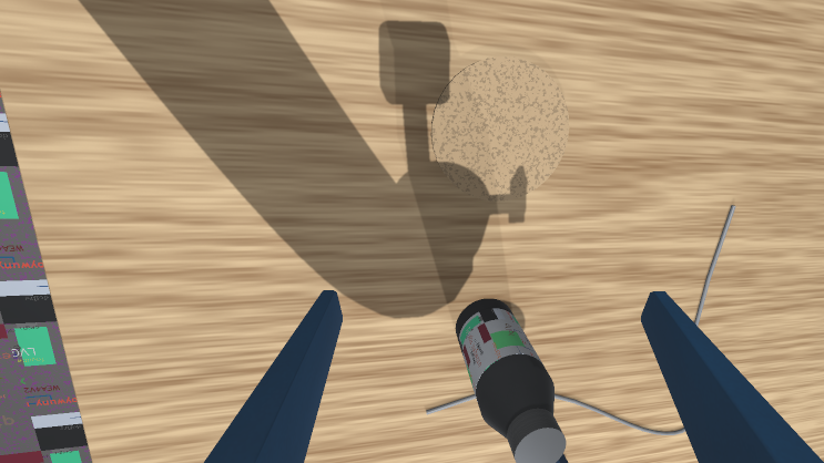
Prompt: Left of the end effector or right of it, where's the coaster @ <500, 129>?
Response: right

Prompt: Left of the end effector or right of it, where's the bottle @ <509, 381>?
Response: right

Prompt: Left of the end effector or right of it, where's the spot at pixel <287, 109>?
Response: left

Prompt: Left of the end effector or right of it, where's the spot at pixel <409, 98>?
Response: left

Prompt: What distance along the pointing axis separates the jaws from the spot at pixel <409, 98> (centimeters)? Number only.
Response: 17.0

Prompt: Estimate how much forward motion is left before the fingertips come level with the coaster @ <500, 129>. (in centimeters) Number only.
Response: 17.2

